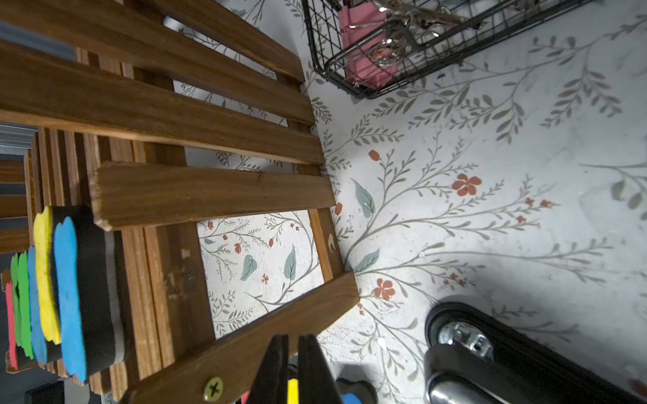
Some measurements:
(1) In this picture, how far from the camera is the spot at (x=290, y=105)?
Solution: 20.5 centimeters
(2) Checking: how far is the spot at (x=584, y=217) from my camera right now?
Solution: 15.5 centimeters
(3) If you stretched a string from the spot at (x=378, y=91) straight to the spot at (x=105, y=216), how long would it be?
Solution: 18.2 centimeters
